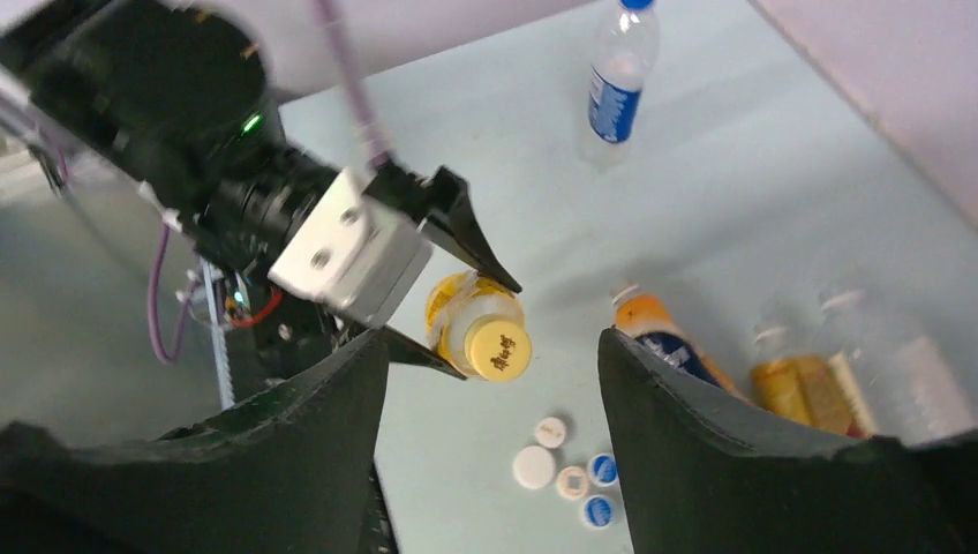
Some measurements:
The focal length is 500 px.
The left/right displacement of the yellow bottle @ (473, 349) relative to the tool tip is 8 millimeters to the left.
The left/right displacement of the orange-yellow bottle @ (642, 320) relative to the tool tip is 143 millimeters to the right.
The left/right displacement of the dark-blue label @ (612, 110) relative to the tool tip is 127 millimeters to the right.
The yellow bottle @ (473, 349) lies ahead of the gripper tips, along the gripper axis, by 39 millimeters.
